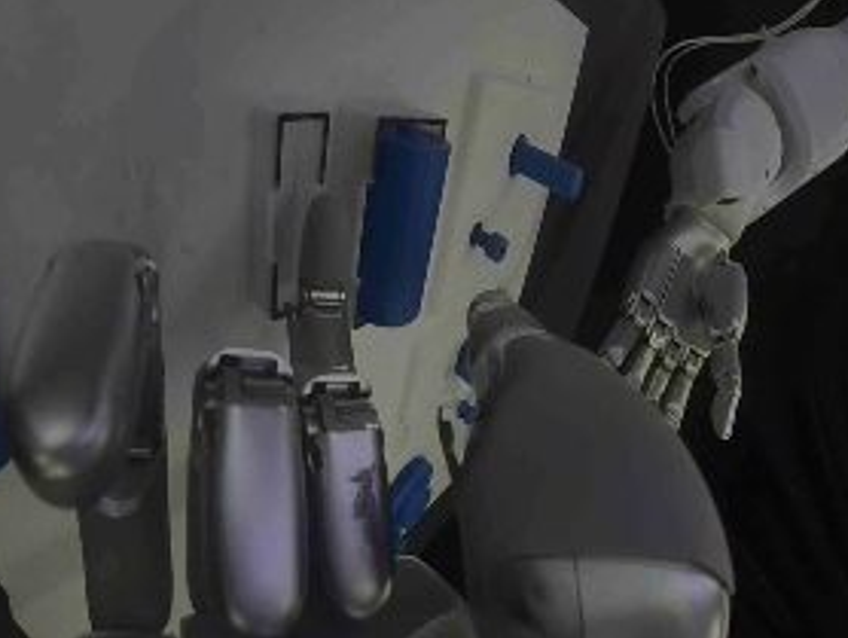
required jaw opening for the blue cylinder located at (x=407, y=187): 1.1 in
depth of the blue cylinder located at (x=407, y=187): 5.5 in
